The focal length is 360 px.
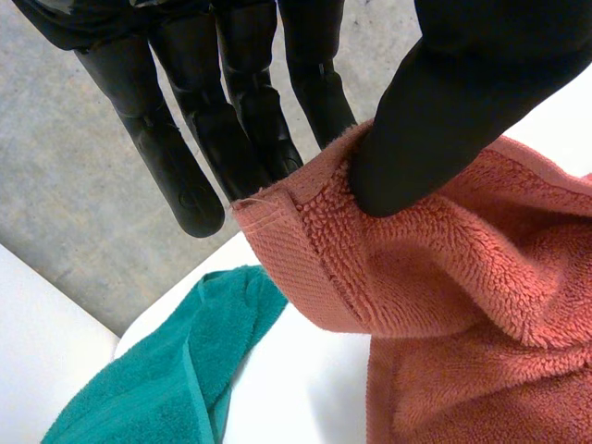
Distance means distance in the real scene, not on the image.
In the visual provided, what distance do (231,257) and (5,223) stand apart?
35.0 centimetres

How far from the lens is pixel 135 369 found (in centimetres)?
32.4

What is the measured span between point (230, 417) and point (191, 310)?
14.5 centimetres

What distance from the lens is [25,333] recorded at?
1.523ft

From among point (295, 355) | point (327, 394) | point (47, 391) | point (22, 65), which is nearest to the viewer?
point (327, 394)

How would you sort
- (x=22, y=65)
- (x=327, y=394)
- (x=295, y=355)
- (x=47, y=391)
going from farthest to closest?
(x=22, y=65)
(x=47, y=391)
(x=295, y=355)
(x=327, y=394)

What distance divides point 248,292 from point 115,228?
34.9cm

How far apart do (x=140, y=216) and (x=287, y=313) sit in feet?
1.228

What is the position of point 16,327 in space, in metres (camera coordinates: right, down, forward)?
(-0.357, 0.131, 0.458)

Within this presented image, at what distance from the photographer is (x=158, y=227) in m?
0.615

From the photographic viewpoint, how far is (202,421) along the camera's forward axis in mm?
260

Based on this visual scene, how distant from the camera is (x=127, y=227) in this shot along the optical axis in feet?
1.972

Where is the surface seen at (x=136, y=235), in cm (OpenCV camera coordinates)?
(-27.0, 1.7, 60.9)

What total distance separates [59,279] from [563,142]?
695mm

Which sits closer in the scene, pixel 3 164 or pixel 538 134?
pixel 538 134

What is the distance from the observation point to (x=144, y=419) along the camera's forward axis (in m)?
0.273

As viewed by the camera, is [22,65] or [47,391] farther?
[22,65]

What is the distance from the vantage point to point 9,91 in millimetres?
510

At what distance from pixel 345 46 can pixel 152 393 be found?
0.589m

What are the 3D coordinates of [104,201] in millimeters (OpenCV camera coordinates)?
(-310, -39, 581)

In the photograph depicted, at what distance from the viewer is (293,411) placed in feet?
0.826

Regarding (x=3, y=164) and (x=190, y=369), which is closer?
(x=190, y=369)

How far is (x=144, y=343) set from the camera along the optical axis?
0.369 metres
